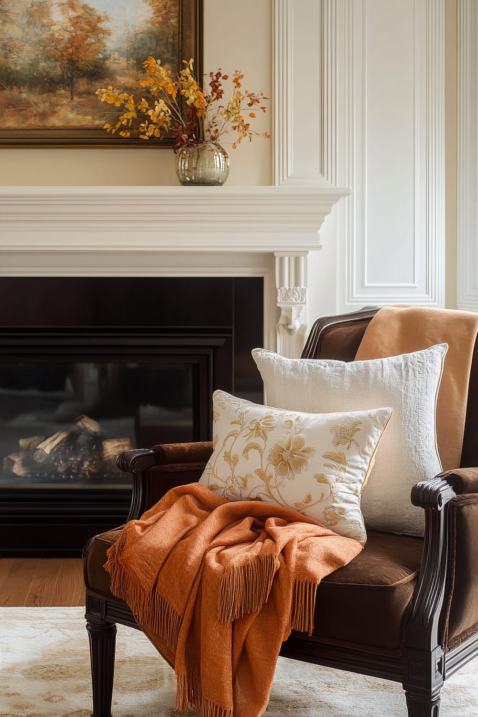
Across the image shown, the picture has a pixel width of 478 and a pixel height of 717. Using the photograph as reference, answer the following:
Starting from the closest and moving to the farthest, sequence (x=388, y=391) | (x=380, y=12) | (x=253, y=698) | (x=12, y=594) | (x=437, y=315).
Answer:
(x=253, y=698)
(x=388, y=391)
(x=437, y=315)
(x=12, y=594)
(x=380, y=12)

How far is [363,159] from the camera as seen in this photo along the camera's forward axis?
9.12 feet

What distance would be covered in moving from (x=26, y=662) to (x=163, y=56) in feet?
7.75

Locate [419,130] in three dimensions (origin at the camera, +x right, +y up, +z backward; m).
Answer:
(0.78, 0.99, -2.79)

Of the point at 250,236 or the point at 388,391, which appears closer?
the point at 388,391

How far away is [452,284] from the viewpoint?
2854mm

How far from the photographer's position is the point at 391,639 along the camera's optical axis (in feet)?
3.96

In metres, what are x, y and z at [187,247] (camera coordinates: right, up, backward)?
(-0.21, 0.45, -2.61)

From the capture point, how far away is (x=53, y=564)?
107 inches

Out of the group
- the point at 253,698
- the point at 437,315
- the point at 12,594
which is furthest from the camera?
the point at 12,594

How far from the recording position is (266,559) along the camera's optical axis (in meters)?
1.28

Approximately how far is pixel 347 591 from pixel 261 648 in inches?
7.9

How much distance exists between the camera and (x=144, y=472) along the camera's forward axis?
1.70 m

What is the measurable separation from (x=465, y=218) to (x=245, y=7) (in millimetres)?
1302

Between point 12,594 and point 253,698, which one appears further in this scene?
point 12,594

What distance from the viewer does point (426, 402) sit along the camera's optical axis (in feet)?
5.15

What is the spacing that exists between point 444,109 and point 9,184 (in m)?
1.92

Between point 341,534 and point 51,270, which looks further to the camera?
point 51,270

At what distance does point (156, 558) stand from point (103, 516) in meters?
1.57

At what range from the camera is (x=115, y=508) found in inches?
113

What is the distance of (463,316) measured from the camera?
1.81 m

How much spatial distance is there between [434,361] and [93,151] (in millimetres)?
1859

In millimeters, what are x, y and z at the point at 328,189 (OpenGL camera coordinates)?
(348, 656, -2506)
